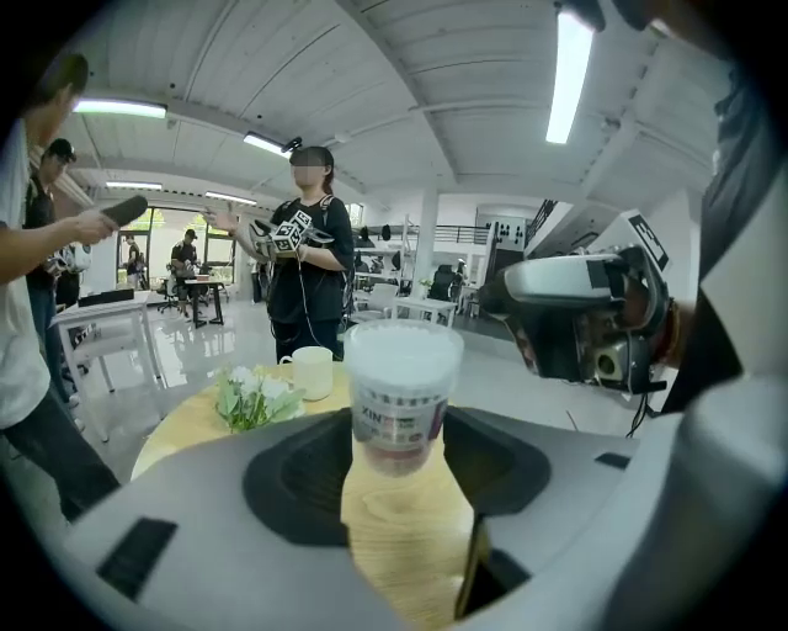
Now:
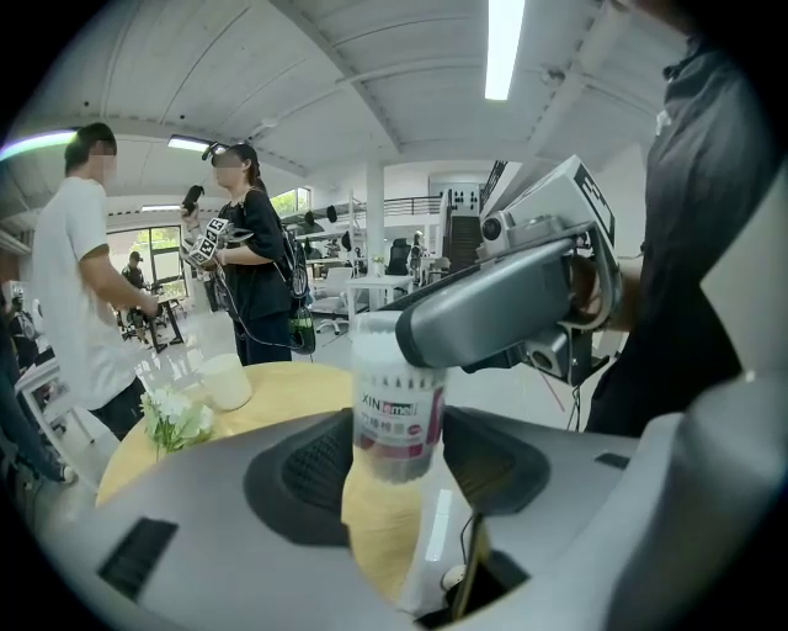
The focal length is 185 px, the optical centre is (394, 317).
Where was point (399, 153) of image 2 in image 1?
[456, 183]
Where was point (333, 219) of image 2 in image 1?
[386, 238]
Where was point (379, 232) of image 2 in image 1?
[428, 256]
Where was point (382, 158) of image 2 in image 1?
[439, 186]
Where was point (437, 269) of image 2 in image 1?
[477, 299]
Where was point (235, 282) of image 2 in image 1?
[307, 281]
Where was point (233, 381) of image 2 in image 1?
[320, 374]
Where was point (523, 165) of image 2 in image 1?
[574, 207]
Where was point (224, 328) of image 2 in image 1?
[261, 319]
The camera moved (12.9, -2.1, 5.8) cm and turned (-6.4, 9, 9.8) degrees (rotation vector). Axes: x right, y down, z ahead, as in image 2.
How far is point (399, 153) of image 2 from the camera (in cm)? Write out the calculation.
In image 1: (456, 183)
Lens distortion: too large to triangulate
Depth by eye ≈ 231.6 cm
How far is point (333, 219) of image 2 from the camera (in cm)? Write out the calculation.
In image 1: (386, 238)
Lens distortion: too large to triangulate
Depth by eye ≈ 248.5 cm
